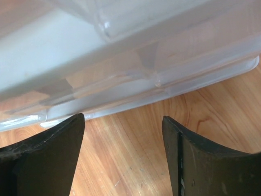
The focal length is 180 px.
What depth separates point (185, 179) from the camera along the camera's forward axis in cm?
8.8

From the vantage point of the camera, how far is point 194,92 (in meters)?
0.162

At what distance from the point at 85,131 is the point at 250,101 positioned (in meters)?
0.164

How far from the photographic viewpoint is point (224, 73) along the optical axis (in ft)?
0.497

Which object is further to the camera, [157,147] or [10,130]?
[10,130]

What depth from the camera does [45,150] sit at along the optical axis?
0.082m

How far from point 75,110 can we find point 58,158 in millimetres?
53

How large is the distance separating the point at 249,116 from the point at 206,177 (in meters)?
0.112

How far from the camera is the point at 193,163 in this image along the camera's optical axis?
0.249ft

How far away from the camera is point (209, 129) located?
0.510ft

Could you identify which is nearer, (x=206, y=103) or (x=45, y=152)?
(x=45, y=152)

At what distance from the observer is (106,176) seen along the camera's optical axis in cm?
18.3

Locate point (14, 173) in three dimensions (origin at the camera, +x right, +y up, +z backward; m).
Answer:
(-0.041, -0.027, -0.061)

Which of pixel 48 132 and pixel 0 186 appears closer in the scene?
pixel 0 186

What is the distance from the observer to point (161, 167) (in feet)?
0.545

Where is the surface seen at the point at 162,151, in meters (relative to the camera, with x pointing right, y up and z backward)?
(0.031, -0.051, -0.167)

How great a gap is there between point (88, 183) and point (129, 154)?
0.058 m

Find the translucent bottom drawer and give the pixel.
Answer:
(142, 81)
